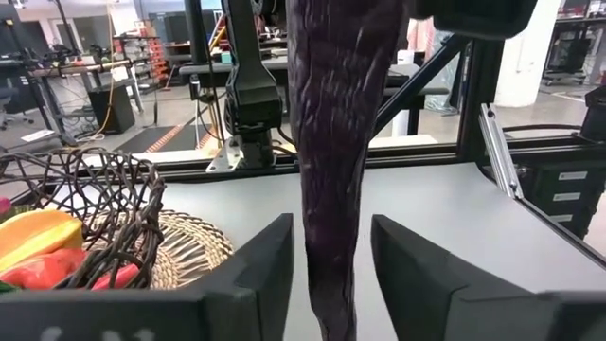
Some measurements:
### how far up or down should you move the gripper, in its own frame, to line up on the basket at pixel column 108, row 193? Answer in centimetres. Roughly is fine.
down: 9 centimetres

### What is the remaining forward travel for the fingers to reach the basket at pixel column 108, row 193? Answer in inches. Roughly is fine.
9 inches

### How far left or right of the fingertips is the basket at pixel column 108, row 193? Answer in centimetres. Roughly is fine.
left: 24 centimetres

